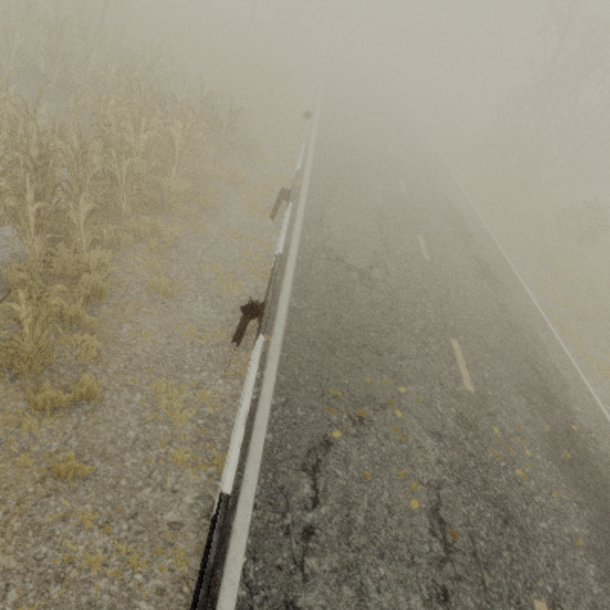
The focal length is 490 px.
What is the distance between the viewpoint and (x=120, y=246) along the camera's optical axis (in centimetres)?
870

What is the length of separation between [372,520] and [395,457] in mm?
1139

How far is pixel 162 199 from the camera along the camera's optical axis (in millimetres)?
10710

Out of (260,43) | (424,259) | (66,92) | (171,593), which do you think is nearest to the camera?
(171,593)

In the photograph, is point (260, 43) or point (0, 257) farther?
point (260, 43)

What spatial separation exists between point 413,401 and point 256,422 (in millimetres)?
2841

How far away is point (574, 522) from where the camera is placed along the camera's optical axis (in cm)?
732

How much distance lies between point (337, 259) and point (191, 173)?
4.50 meters

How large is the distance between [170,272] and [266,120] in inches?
457

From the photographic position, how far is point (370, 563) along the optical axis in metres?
5.51

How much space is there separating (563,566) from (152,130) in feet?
33.4

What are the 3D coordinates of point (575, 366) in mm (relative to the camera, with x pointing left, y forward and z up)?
(-6380, 11839, -1413)

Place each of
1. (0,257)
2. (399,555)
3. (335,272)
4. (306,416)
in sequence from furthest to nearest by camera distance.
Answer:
(335,272) > (0,257) > (306,416) > (399,555)

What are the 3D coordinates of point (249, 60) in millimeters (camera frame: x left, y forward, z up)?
(3109, 26620, 13692)

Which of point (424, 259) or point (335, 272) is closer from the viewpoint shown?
point (335, 272)

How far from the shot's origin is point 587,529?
7.31m

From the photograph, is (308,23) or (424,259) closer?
(424,259)

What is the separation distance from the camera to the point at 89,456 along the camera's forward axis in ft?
17.7

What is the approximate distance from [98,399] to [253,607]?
116 inches

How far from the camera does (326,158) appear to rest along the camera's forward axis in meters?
17.5

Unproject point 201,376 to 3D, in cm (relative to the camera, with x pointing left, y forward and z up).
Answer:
(150, 699, -101)

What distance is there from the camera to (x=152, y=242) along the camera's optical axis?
906 cm
